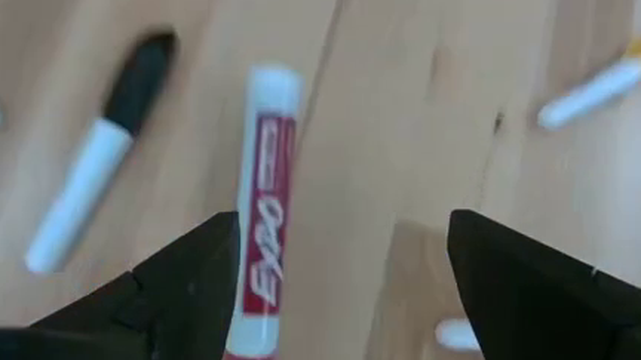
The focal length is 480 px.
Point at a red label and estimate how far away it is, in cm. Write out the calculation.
Position in the image: (275, 125)
Edge pixels: (260, 315), (276, 115)
Size in the image = √((276 − 260)² + (315 − 115)²) = 201 px
Physical size ≈ 6.4 cm
Distance = focal length × physical size ÷ size in the image = 480 × 6.4 ÷ 201 = 15.3 cm
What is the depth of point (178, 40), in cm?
17.3
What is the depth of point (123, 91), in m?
0.16
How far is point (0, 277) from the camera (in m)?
0.15
